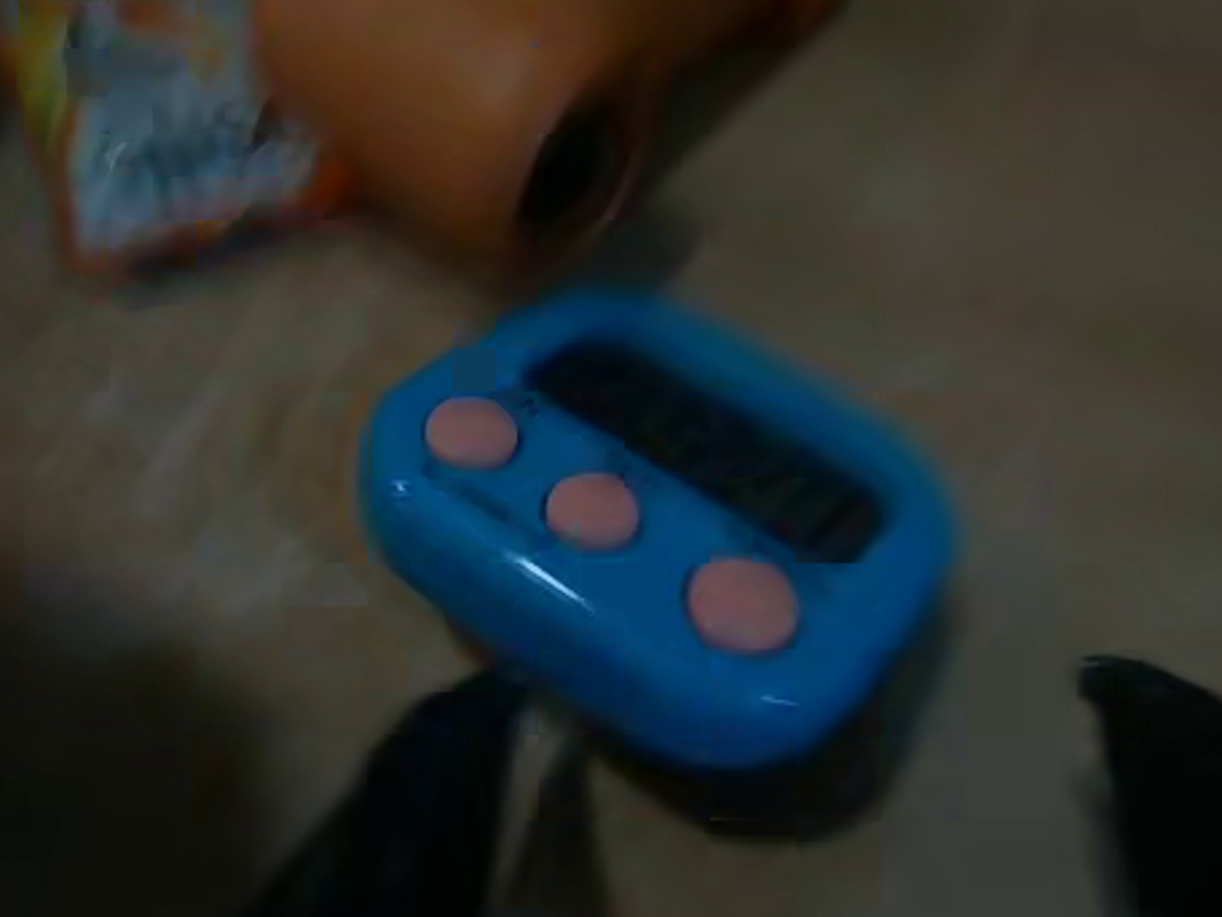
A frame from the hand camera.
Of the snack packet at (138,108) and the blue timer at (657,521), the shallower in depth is the blue timer.
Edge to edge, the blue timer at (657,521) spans 0.064 m.
